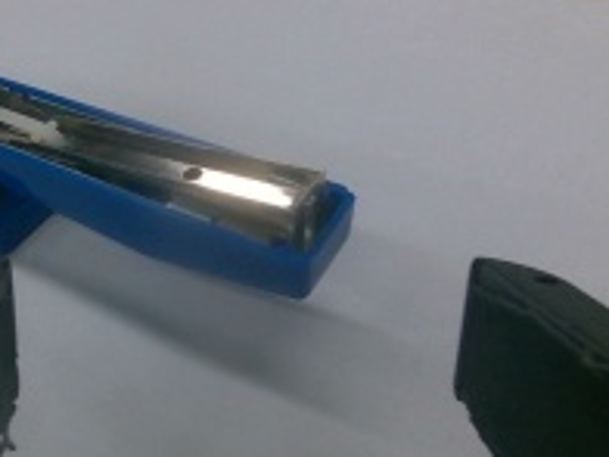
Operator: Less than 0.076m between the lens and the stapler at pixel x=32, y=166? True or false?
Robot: False.
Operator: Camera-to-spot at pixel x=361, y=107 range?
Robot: 0.23m.
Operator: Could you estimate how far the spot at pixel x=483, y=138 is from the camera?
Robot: 0.22m.
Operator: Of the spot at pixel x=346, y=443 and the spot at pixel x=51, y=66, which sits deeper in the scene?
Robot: The spot at pixel x=51, y=66.
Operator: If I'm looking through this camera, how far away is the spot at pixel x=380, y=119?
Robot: 0.22m.
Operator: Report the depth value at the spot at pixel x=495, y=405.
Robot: 0.09m.
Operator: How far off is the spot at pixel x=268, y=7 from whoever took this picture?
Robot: 0.27m.
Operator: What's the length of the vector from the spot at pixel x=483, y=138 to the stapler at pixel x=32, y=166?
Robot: 0.13m.
